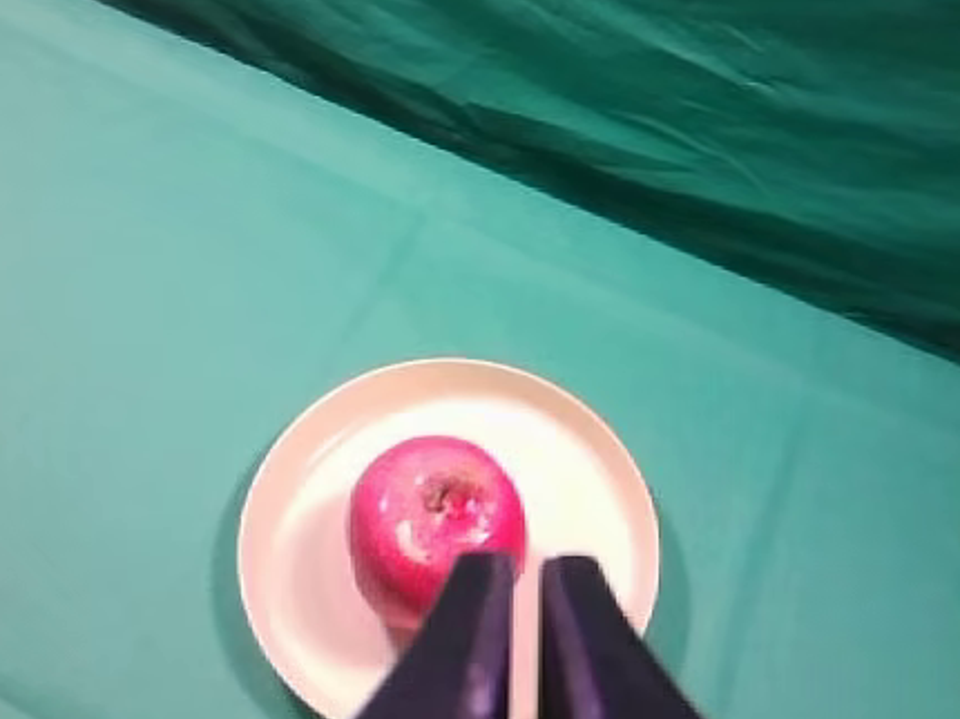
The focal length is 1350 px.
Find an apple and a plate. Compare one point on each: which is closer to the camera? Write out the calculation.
Apple: pixel (434, 507), depth ≈ 49.3 cm
Plate: pixel (577, 456), depth ≈ 57.0 cm
Compare the depths: 49.3 < 57.0
Closer: apple
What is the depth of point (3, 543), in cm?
53.1
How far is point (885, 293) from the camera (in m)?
0.64
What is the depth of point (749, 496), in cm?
57.5
